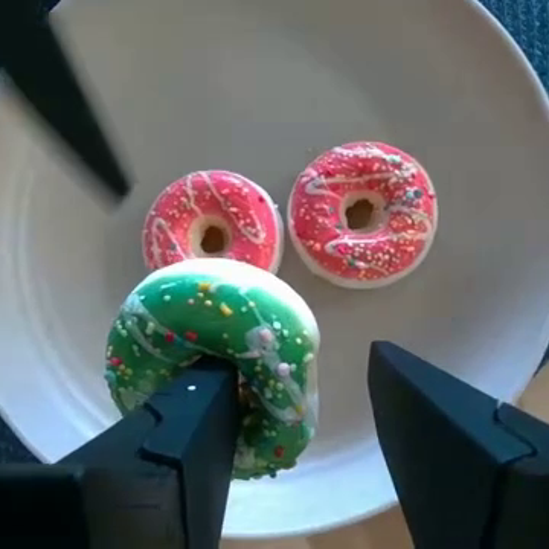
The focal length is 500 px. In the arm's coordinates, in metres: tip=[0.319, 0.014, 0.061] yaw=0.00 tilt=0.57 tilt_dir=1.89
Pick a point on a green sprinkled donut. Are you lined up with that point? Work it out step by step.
Green sprinkled donut: pixel (209, 345)
Where the gripper would land: (312, 359)
Error right in the picture ≈ -0.017 m
Error up in the picture ≈ 0.002 m
Picture right, in the arm's axes = (cos(yaw), sin(yaw)) = (cos(0.00), sin(0.00)) = (1.000, 0.000)
Picture up, in the arm's axes = (-sin(yaw), cos(yaw)) = (0.000, 1.000)
Move = error right × picture right + error up × picture up = -0.017 × (1.000, 0.000) + 0.002 × (0.000, 1.000) = (-0.017, 0.002) m
New position = tip + move = (0.319, 0.014) + (-0.017, 0.002) = (0.302, 0.016) m
Distance to move = √((-0.017)² + 0.002²) = 0.017 m
Lined up (within 0.02 m)? 0.017 < 0.02, so yes
